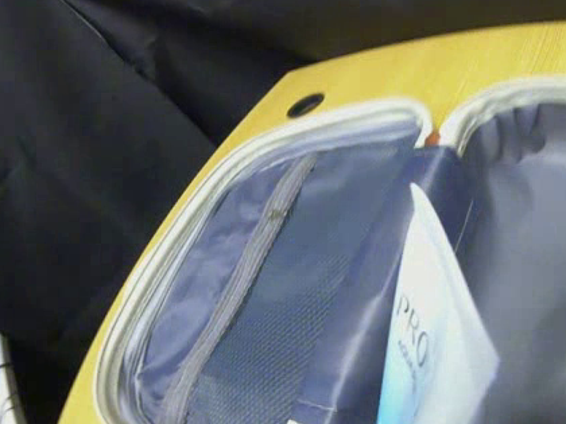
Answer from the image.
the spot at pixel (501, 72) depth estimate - 35.9 centimetres
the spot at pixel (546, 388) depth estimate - 14.4 centimetres
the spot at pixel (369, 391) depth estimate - 15.0 centimetres
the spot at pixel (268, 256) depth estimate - 27.8 centimetres
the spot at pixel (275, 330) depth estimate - 22.8 centimetres
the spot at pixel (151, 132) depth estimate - 79.2 centimetres
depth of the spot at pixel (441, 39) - 48.1 centimetres
